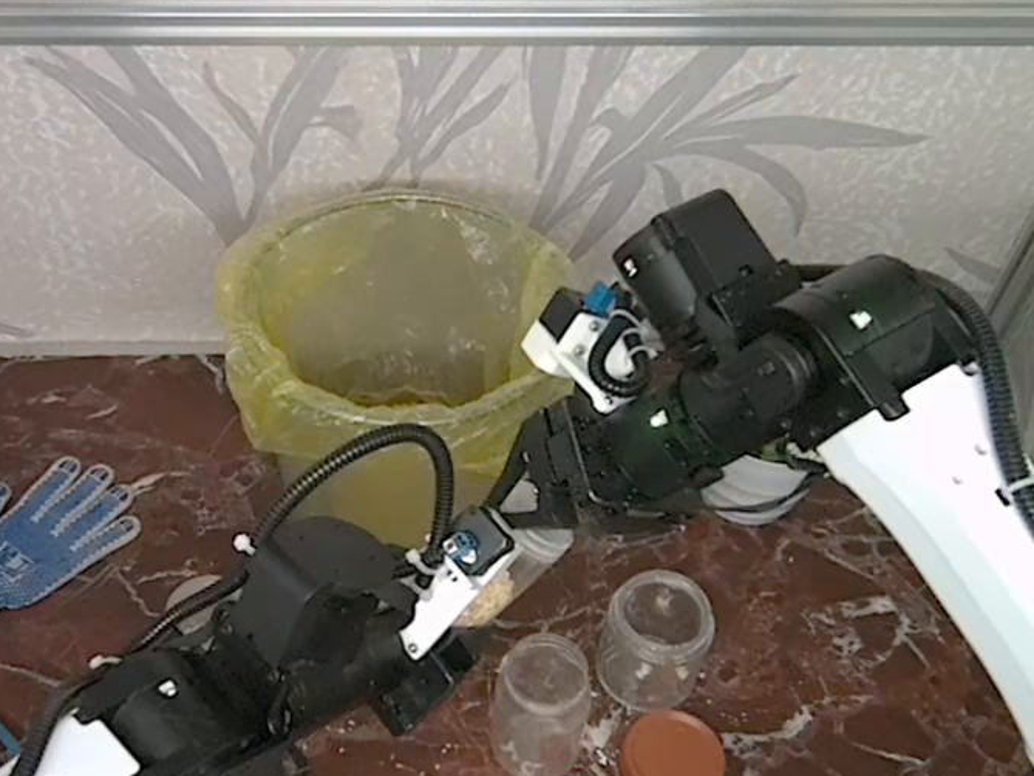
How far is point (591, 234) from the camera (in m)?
1.165
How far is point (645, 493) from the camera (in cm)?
62.6
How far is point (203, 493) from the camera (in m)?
1.121
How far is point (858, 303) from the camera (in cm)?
50.4
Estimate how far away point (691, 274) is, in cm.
56.7
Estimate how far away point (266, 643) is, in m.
0.558
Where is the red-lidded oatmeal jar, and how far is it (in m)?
(538, 704), 0.842 m
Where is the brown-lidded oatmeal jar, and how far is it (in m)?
(651, 646), 0.891 m
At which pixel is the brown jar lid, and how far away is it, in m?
(671, 764), 0.921 m
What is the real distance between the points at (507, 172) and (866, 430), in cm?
68.0
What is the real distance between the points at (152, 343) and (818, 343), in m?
0.904
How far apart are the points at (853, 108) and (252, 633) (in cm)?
81.1
